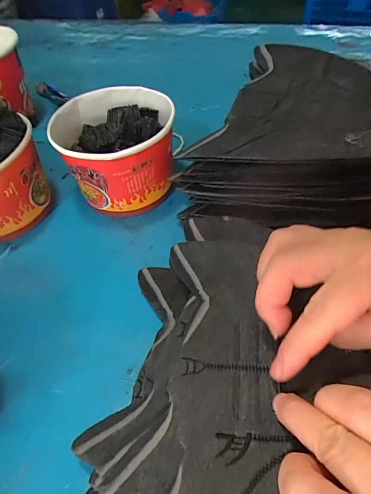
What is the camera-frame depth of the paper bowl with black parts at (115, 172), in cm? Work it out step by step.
Opposite edges: (118, 85), (118, 216)
Actual size parallel to the image plane: about 13.3 cm
Apparent size = 216 - 85 = 131 px
Focal length: about 370 px
Depth = focal length * actual size / apparent size = 370 * 13.3 / 131 = 37.6 cm
